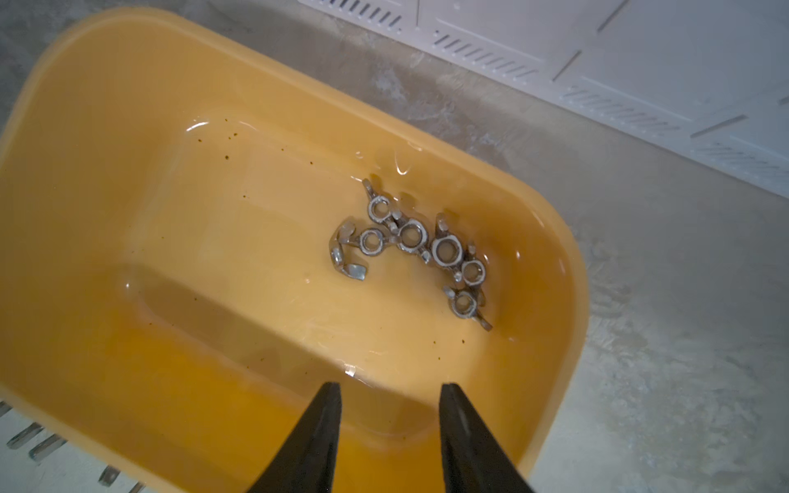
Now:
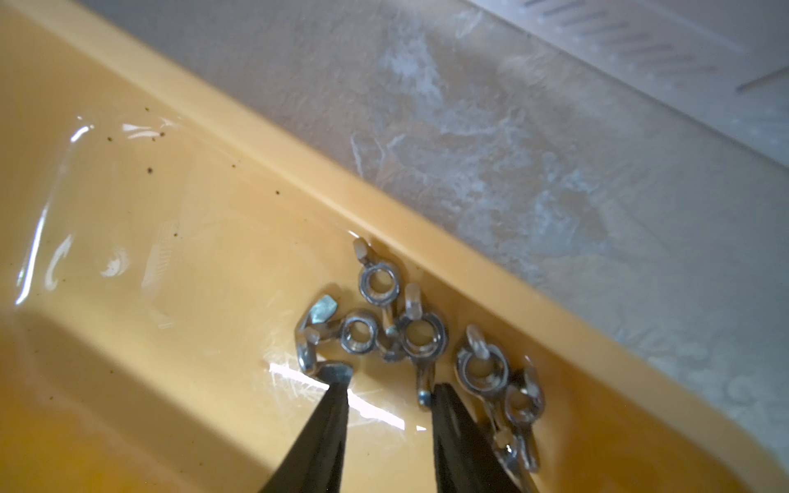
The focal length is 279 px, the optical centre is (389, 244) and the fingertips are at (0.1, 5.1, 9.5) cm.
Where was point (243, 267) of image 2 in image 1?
[291, 212]
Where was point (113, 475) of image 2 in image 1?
[202, 369]
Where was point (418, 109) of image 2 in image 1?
[393, 107]
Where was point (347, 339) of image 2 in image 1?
[364, 246]
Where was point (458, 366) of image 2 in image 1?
[434, 251]
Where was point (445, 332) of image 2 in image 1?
[425, 232]
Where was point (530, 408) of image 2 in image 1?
[479, 274]
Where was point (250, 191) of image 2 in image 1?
[292, 164]
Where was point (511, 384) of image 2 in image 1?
[464, 261]
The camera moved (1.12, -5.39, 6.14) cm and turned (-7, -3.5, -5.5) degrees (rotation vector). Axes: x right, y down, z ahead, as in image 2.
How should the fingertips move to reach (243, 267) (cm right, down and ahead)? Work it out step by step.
Match in image 1: (291, 212)
Lens distortion: small
Without the rotation = (291, 212) rotated by (7, 3.5, 5.5) degrees = (313, 169)
Disparity in y = 169 − 267 = -98 px
Pixels from centre = 169 − 244 = -75 px
Depth = (focal length × move down − pixels from centre × move ahead) / disparity = (279 × (-5.39) − (-75) × 6.14) / (-98) = (-1503.81 − (-460.5)) / (-98) = -1043.31 / (-98) = 10.6 cm
Right of the camera = (x − centre x) × depth / focal length = (243 − 389) × 10.6 / 279 = -5.5 cm
Down from the camera = (y − centre y) × depth / focal length = (267 − 244) × 10.6 / 279 = 0.9 cm
From the fingertips = (right, down, depth) − fingertips = (-5.5, 0.9, 10.6) − (0.1, 5.1, 9.5) = (-5.6, -4.2, 1.1) cm
If I closed now, would that point be between the fingertips? no
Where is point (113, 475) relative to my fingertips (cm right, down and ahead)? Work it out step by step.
Match in image 1: (202, 369)
Lens distortion: small
Without the rotation = (202, 369) rotated by (7, 3.5, 5.5) degrees = (224, 310)
Disparity in y = 310 − 475 = -165 px
Pixels from centre = 310 − 244 = 66 px
Depth = (focal length × move down − pixels from centre × move ahead) / disparity = (279 × (-5.39) − 66 × 6.14) / (-165) = (-1503.81 − 405.24) / (-165) = -1909.05 / (-165) = 11.6 cm
Right of the camera ≈ -11.6 cm
Down from the camera ≈ 9.1 cm
From the fingertips = (right, down, depth) − fingertips = (-11.6, 9.1, 11.6) − (0.1, 5.1, 9.5) = (-11.7, 4.0, 2.1) cm
If I closed now, would that point be between the fingertips? no
